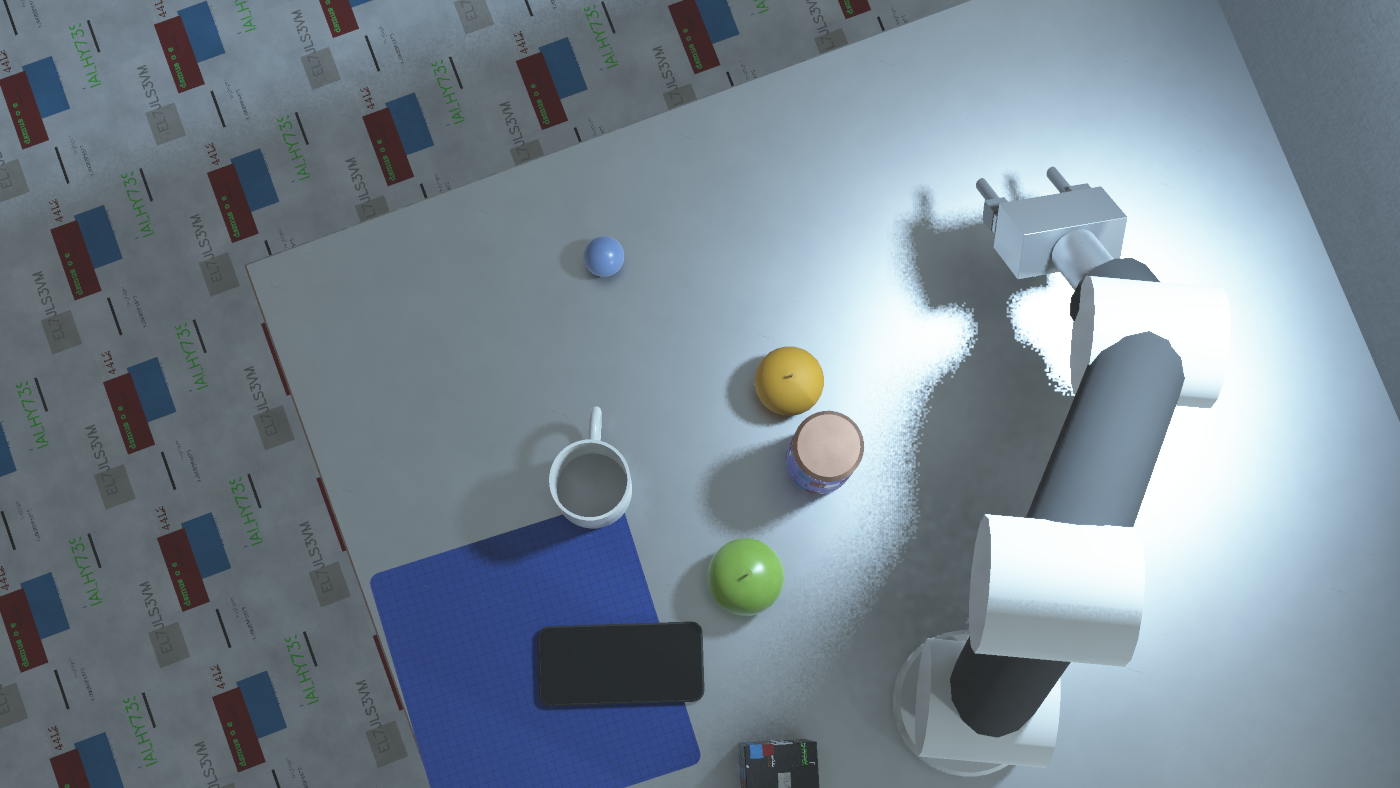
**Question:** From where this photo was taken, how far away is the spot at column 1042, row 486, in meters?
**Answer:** approx. 1.66 metres

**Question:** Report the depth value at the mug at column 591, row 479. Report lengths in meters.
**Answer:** approx. 2.06 metres

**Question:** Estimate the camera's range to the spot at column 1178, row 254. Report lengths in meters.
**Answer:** approx. 2.11 metres

